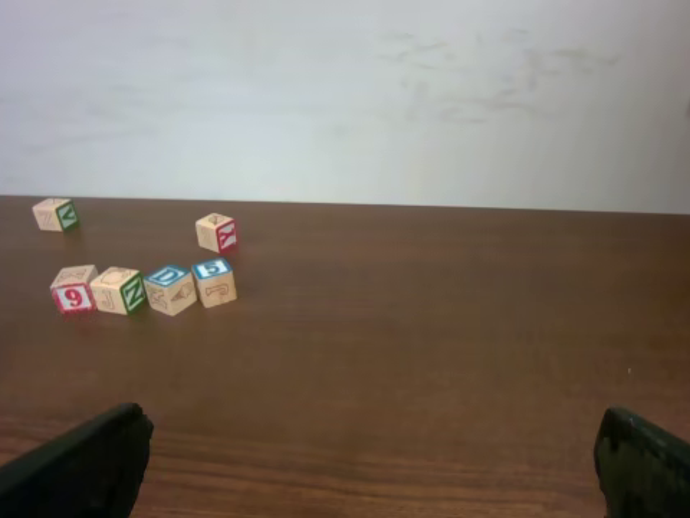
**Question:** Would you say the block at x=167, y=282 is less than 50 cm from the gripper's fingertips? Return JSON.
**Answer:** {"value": true}

